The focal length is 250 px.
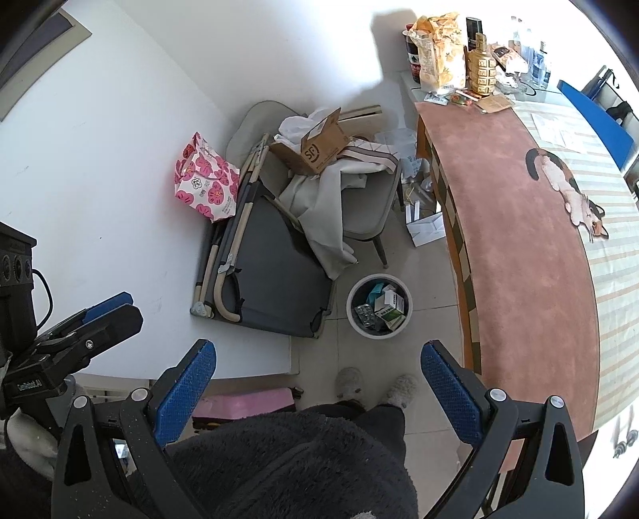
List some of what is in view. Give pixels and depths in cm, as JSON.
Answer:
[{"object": "silver blister pack", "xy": [366, 313], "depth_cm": 95.5}, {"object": "folded cot", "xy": [264, 256], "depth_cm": 76.6}, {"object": "round white bin", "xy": [378, 331], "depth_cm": 94.2}]

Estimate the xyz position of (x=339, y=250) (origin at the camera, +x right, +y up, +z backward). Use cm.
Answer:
(8.4, 7.5, -91.7)

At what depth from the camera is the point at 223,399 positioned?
76.1cm

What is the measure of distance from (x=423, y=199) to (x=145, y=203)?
1189 millimetres

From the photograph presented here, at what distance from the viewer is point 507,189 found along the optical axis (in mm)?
400

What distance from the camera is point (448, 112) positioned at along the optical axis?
19.97 inches

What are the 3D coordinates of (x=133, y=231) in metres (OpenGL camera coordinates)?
(-0.444, 0.094, -0.470)

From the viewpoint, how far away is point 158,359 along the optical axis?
49.0 cm

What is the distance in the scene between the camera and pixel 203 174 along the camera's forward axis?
1.815 feet

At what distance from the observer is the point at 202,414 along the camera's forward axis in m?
0.764

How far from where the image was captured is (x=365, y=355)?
109.5 centimetres

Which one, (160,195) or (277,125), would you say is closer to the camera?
(160,195)

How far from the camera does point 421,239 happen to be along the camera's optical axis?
1.153m

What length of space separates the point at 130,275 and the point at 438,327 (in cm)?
116.5

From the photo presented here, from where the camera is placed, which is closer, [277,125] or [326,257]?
[277,125]

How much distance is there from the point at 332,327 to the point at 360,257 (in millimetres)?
385

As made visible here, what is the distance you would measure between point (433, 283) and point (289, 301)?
68.2 centimetres

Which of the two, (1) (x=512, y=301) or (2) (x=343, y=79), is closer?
(1) (x=512, y=301)
